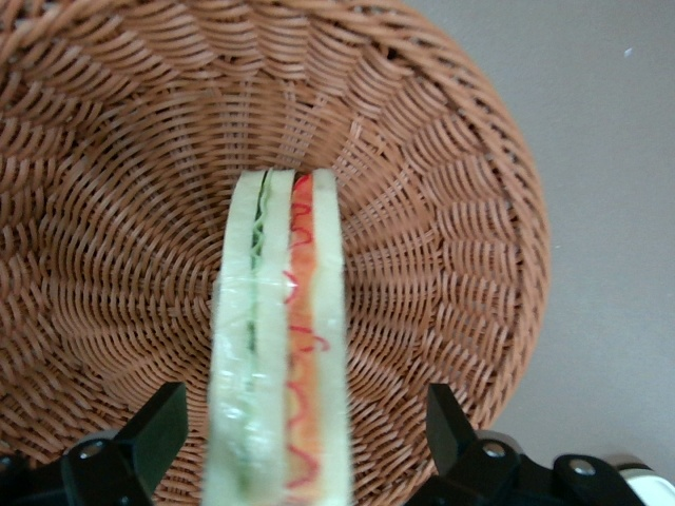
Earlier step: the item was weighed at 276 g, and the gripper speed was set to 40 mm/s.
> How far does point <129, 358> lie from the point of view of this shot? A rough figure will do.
Approx. 227 mm
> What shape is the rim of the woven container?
Round
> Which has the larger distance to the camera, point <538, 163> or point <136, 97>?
Point <538, 163>
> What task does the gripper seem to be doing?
Moving a sandwich into or out of a basket
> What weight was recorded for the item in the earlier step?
276 g
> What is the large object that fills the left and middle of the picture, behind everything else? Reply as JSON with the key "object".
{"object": "wicker basket"}
